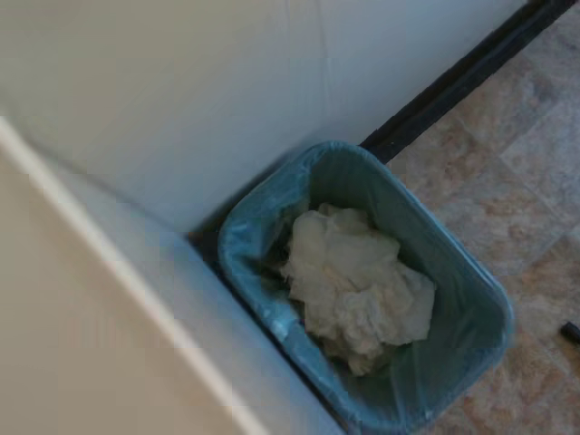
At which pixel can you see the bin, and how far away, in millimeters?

(459, 349), 757 mm

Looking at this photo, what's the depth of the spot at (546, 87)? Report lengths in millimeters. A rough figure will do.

approximately 1163 mm

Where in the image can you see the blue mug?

not in the image

